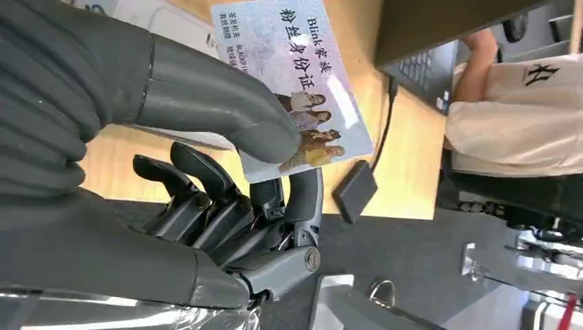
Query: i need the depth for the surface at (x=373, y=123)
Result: 43.9 centimetres.
